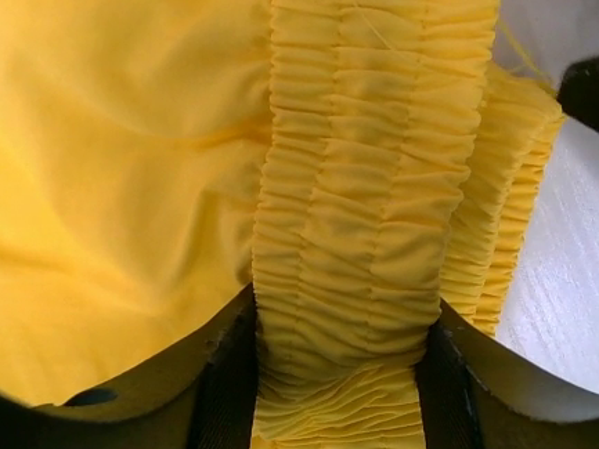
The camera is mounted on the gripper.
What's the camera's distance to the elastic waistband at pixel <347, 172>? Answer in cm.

10.4 centimeters

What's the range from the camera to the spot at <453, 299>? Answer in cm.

14.0 centimeters

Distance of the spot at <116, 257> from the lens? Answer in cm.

15.4 centimeters

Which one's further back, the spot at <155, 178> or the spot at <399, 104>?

The spot at <155, 178>

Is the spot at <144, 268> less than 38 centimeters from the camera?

Yes

